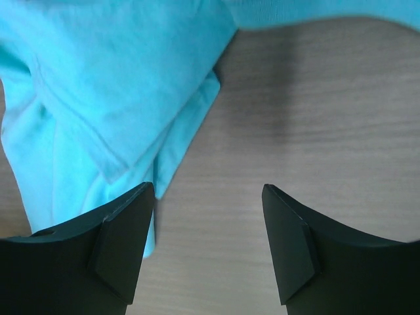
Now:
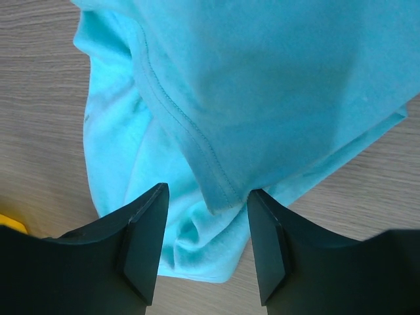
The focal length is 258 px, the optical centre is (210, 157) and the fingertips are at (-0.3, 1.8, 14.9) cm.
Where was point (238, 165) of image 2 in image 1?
[122, 144]
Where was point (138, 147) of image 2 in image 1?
[53, 148]
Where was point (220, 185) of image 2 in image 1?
[114, 162]
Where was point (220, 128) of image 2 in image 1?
[101, 117]
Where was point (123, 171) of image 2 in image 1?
[46, 172]
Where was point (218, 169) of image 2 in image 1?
[108, 150]
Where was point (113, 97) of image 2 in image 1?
[23, 108]
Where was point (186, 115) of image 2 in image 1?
[75, 111]
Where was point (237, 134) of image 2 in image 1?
[114, 119]
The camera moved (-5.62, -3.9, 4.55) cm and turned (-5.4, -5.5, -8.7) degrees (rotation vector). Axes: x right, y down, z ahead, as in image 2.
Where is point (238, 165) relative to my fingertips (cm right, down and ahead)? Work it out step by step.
Match in image 1: (122, 144)
Lens distortion: small
Corrected for the turn = (122, 144) rotated by (5.4, 5.5, 8.7) degrees = (153, 109)
Disparity in x = 153 - 238 = -85 px
Pixels from centre = 153 - 210 = -57 px
Depth = (focal length × move right - pixels from centre × move ahead) / disparity = (258 × (-5.62) - (-57) × 4.55) / (-85) = (-1449.96 - (-259.35)) / (-85) = -1190.61 / (-85) = 14.0 cm
Right of the camera = (x - centre x) × depth / focal length = (238 - 210) × 14.0 / 258 = 1.5 cm
Down from the camera = (y - centre y) × depth / focal length = (165 - 157) × 14.0 / 258 = 0.4 cm
Offset = (right, down, depth) - fingertips = (1.5, 0.4, 14.0) - (-0.3, 1.8, 14.9) = (1.8, -1.4, -0.9) cm
Between the fingers? maybe
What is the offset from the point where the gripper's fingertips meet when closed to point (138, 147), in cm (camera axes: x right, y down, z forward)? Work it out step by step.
Match in image 1: (53, 148)
Lens distortion: small
Corrected for the turn = (53, 148) rotated by (5.4, 5.5, 8.7) degrees = (88, 104)
Disparity in x = 88 - 138 = -50 px
Pixels from centre = 88 - 210 = -122 px
Depth = (focal length × move right - pixels from centre × move ahead) / disparity = (258 × (-5.62) - (-122) × 4.55) / (-50) = (-1449.96 - (-555.1)) / (-50) = -894.86 / (-50) = 17.9 cm
Right of the camera = (x - centre x) × depth / focal length = (138 - 210) × 17.9 / 258 = -5.0 cm
Down from the camera = (y - centre y) × depth / focal length = (147 - 157) × 17.9 / 258 = -0.7 cm
Offset = (right, down, depth) - fingertips = (-5.0, -0.7, 17.9) - (-0.3, 1.8, 14.9) = (-4.7, -2.5, 3.0) cm
Between the fingers? no
